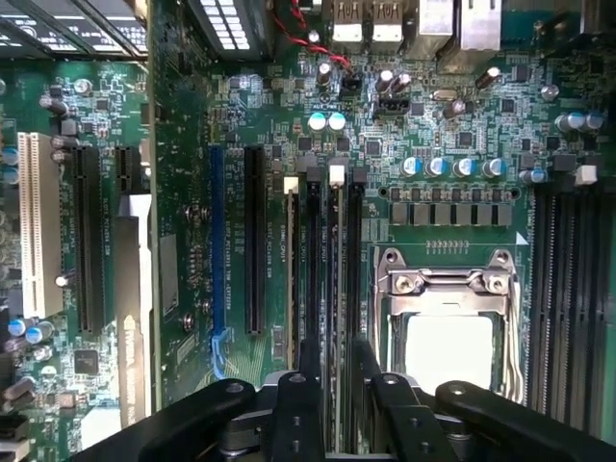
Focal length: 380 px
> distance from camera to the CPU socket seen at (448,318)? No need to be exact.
0.19 m or so.
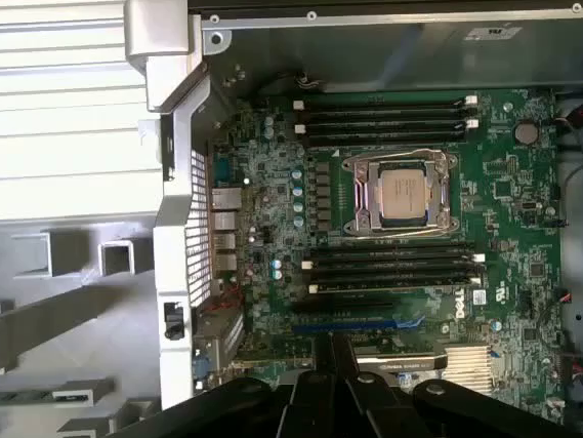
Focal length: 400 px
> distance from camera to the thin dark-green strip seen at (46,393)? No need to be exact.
0.37 m or so.
